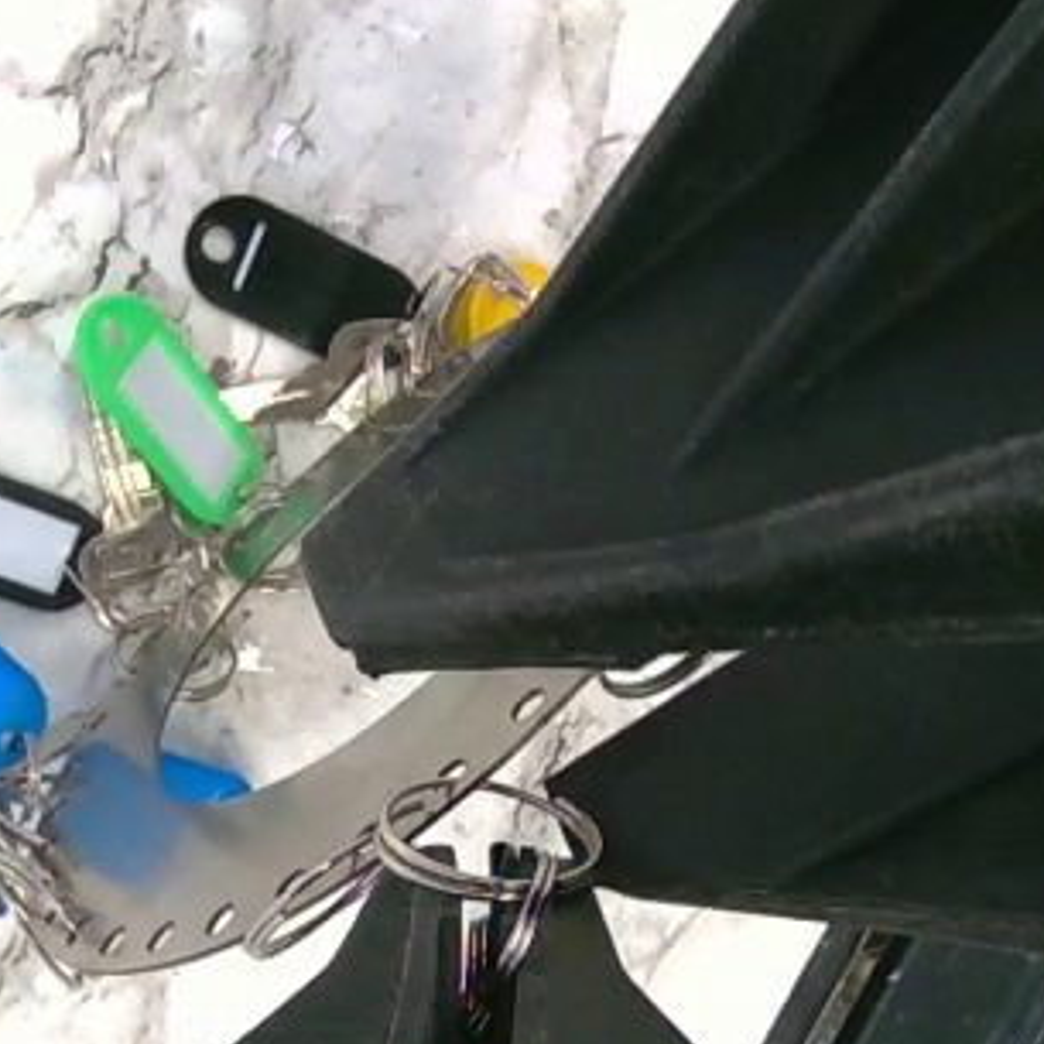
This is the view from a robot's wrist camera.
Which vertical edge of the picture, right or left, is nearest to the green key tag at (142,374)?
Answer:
left
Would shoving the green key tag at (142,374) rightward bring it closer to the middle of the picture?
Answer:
yes
